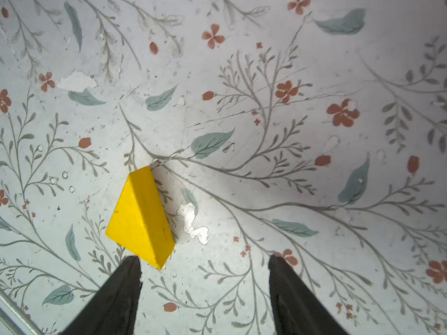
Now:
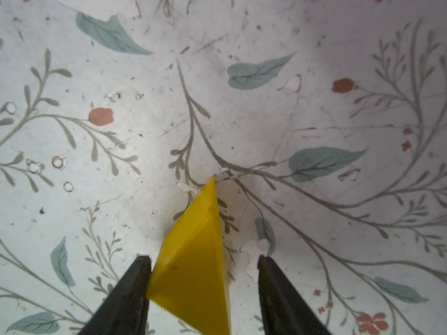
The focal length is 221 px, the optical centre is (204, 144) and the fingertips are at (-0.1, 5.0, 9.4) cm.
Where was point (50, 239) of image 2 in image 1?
[64, 227]
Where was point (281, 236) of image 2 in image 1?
[199, 198]
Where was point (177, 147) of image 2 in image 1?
[127, 152]
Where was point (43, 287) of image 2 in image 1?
[62, 264]
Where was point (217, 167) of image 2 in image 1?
[151, 160]
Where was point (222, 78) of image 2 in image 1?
[143, 107]
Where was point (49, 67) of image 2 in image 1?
[57, 121]
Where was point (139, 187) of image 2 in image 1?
[110, 181]
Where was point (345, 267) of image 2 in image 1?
[248, 214]
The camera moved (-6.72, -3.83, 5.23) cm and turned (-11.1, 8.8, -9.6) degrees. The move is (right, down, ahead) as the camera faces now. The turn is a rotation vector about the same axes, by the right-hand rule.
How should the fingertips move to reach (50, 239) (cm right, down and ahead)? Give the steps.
Same point in image 1: (64, 227)
Lens distortion: small
Without the rotation = (64, 227) rotated by (11.1, -8.8, 9.6) degrees = (9, 159)
Parallax in y = 159 - 239 = -80 px
Pixels from centre = 159 - 144 = 15 px
Depth = (focal length * move down - pixels from centre * move ahead) / parallax = (221 * (-3.83) - 15 * 5.23) / (-80) = (-846.43 - 78.45) / (-80) = -924.88 / (-80) = 11.6 cm
Right of the camera ~ -8.1 cm
Down from the camera ~ 4.7 cm
From the fingertips = (right, down, depth) - fingertips = (-8.1, 4.7, 11.6) - (-0.1, 5.0, 9.4) = (-8.0, -0.3, 2.2) cm
Between the fingers? no
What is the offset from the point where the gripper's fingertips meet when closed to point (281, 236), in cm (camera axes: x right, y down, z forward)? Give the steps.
Same point in image 1: (199, 198)
Lens distortion: small
Without the rotation = (199, 198) rotated by (11.1, -8.8, 9.6) degrees = (160, 150)
Parallax in x = 160 - 281 = -121 px
Pixels from centre = 160 - 204 = -44 px
Depth = (focal length * move right - pixels from centre * move ahead) / parallax = (221 * (-6.72) - (-44) * 5.23) / (-121) = (-1485.12 - (-230.12)) / (-121) = -1255 / (-121) = 10.4 cm
Right of the camera ~ 3.6 cm
Down from the camera ~ 4.0 cm
From the fingertips = (right, down, depth) - fingertips = (3.6, 4.0, 10.4) - (-0.1, 5.0, 9.4) = (3.7, -1.0, 1.0) cm
Between the fingers? maybe
